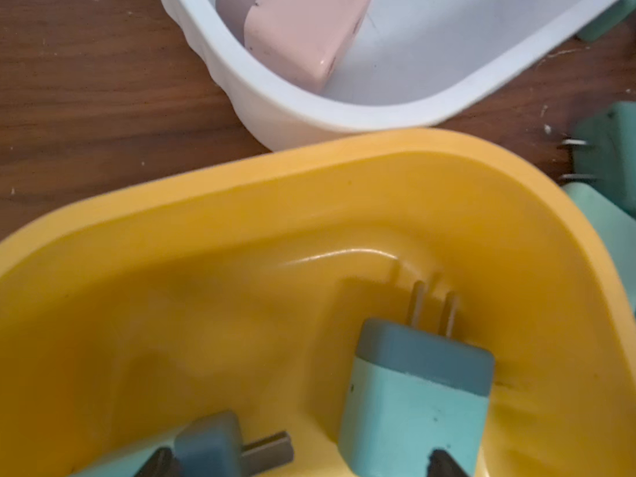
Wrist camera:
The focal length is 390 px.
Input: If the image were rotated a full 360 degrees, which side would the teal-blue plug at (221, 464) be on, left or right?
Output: Left
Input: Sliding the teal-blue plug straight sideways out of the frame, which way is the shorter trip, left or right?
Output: Left
